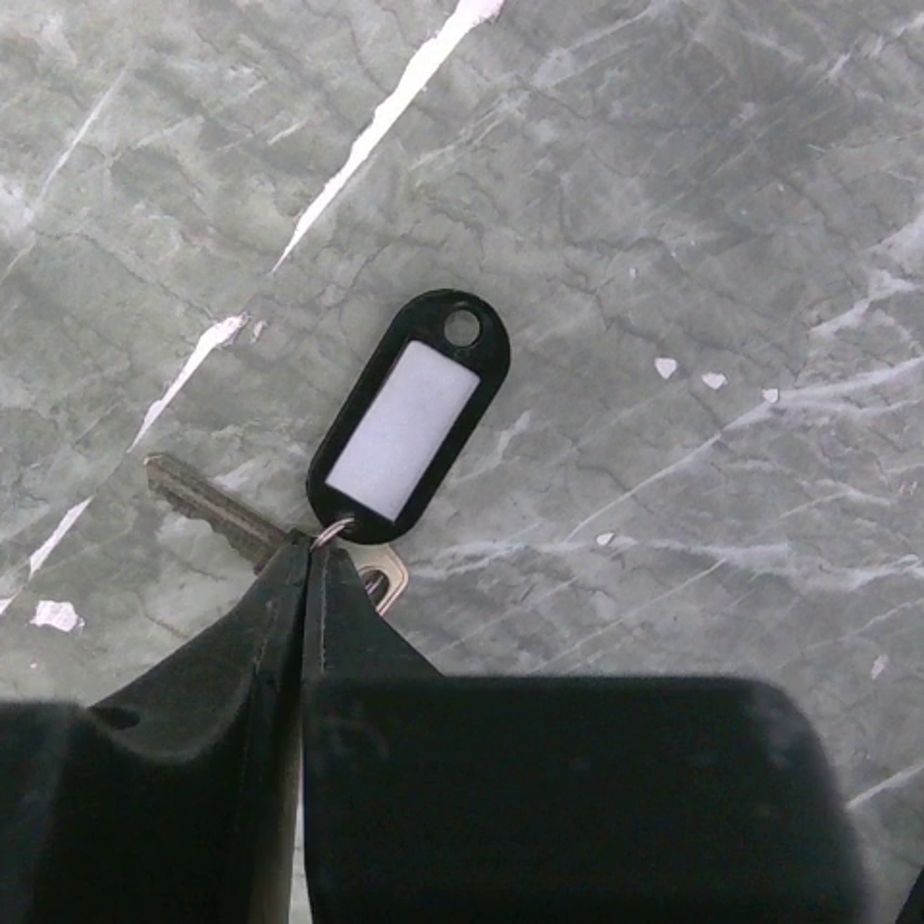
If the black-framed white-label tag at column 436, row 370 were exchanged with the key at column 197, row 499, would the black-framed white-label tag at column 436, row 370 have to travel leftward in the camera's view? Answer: yes
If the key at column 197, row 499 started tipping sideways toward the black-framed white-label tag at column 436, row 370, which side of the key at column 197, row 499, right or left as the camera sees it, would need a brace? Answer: right
